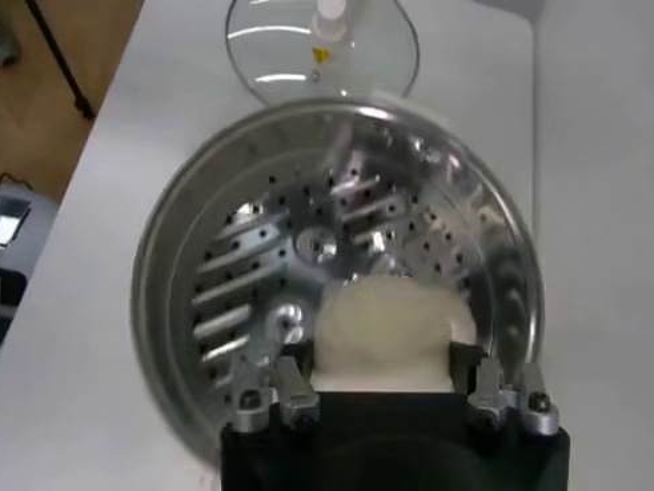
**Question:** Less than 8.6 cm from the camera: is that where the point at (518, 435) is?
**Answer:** No

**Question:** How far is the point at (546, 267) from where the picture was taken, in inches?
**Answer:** 22.1 in

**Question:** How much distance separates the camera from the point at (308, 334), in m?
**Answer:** 0.366 m

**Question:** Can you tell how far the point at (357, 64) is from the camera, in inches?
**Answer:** 25.1 in

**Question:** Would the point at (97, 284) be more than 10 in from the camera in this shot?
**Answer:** Yes

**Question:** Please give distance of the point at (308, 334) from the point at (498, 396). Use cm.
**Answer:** 22.4 cm

